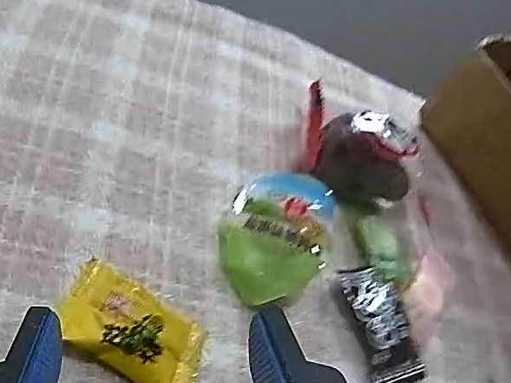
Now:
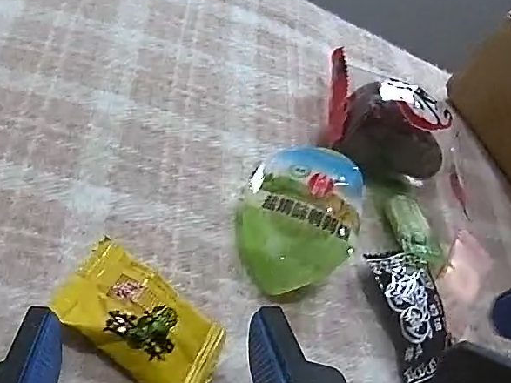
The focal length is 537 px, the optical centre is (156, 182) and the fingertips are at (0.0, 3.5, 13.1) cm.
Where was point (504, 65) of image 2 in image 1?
[472, 94]
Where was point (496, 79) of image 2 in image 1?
[465, 107]
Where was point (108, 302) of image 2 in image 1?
[102, 317]
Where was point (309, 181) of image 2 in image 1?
[285, 204]
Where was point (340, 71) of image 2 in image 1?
[317, 103]
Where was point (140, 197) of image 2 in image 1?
[135, 217]
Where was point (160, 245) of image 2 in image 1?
[153, 260]
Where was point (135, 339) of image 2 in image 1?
[128, 347]
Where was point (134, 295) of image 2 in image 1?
[124, 308]
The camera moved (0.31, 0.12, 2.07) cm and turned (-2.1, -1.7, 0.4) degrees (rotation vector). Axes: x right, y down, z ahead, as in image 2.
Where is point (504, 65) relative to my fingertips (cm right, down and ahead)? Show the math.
In image 1: (472, 94)
Lens distortion: too large to triangulate
Depth ≈ 22.7 cm
Right of the camera ≈ 17.7 cm
Down from the camera ≈ -6.0 cm
From the fingertips = (right, down, depth) − fingertips = (17.7, -6.0, 22.7) − (0.0, 3.5, 13.1) = (17.7, -9.5, 9.6) cm
Between the fingers? no
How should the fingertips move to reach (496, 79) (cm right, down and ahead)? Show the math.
In image 1: (465, 107)
Lens distortion: too large to triangulate
Depth ≈ 23.3 cm
Right of the camera ≈ 17.6 cm
Down from the camera ≈ -5.3 cm
From the fingertips = (right, down, depth) − fingertips = (17.6, -5.3, 23.3) − (0.0, 3.5, 13.1) = (17.6, -8.8, 10.2) cm
Between the fingers? no
